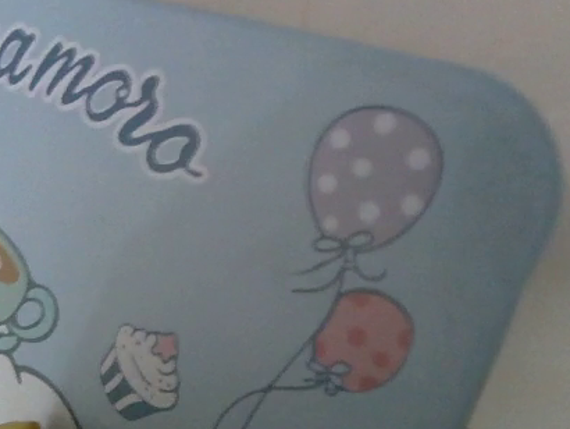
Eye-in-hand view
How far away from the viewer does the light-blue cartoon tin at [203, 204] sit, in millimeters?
73 millimeters
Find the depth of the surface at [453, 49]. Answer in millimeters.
136 millimeters
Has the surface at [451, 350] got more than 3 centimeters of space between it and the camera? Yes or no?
yes
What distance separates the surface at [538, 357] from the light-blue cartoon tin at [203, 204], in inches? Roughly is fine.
4 inches
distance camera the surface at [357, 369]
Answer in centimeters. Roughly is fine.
7 centimeters
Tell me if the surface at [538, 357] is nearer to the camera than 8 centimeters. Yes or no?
no
